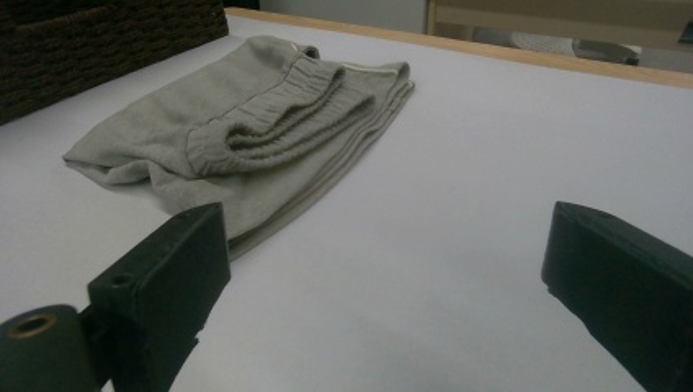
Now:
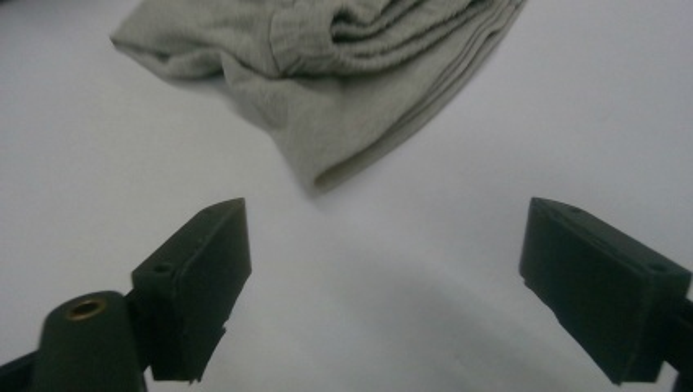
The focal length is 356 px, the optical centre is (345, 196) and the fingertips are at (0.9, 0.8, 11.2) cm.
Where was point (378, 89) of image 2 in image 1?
[274, 180]
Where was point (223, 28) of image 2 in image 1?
[153, 144]
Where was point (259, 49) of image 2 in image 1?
[179, 158]
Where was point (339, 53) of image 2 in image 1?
[234, 156]
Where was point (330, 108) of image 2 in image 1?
[230, 198]
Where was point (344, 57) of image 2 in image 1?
[238, 159]
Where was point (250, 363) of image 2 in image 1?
out of view
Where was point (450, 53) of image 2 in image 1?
[333, 149]
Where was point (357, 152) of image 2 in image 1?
[249, 230]
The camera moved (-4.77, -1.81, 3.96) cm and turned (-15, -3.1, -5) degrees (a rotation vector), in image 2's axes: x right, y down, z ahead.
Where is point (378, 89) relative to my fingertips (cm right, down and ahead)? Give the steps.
Same point in image 1: (274, 180)
Lens distortion: small
With the camera's turn undone = (274, 180) rotated by (15, 3.1, 5) degrees = (297, 78)
Shift in x = 297 - 378 = -81 px
Pixels from centre = 297 - 345 = -48 px
Depth = (focal length × move right - pixels from centre × move ahead) / shift = (356 × (-4.77) - (-48) × 3.96) / (-81) = (-1698.12 - (-190.08)) / (-81) = -1508.04 / (-81) = 18.6 cm
Right of the camera = (x - centre x) × depth / focal length = (378 - 345) × 18.6 / 356 = 1.7 cm
Down from the camera = (y - centre y) × depth / focal length = (89 - 196) × 18.6 / 356 = -5.6 cm
Offset = (right, down, depth) - fingertips = (1.7, -5.6, 18.6) - (0.9, 0.8, 11.2) = (0.8, -6.4, 7.4) cm
Would the fingertips close on that exact spot? no
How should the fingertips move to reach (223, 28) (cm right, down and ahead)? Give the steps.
Same point in image 1: (153, 144)
Lens distortion: small
With the camera's turn undone = (153, 144) rotated by (15, 3.1, 5) degrees = (172, 28)
Shift in x = 172 - 223 = -51 px
Pixels from centre = 172 - 345 = -173 px
Depth = (focal length × move right - pixels from centre × move ahead) / shift = (356 × (-4.77) - (-173) × 3.96) / (-51) = (-1698.12 - (-685.08)) / (-51) = -1013.04 / (-51) = 19.9 cm
Right of the camera = (x - centre x) × depth / focal length = (223 - 345) × 19.9 / 356 = -6.8 cm
Down from the camera = (y - centre y) × depth / focal length = (28 - 196) × 19.9 / 356 = -9.4 cm
Offset = (right, down, depth) - fingertips = (-6.8, -9.4, 19.9) - (0.9, 0.8, 11.2) = (-7.7, -10.2, 8.7) cm
Would the fingertips close on that exact spot? no
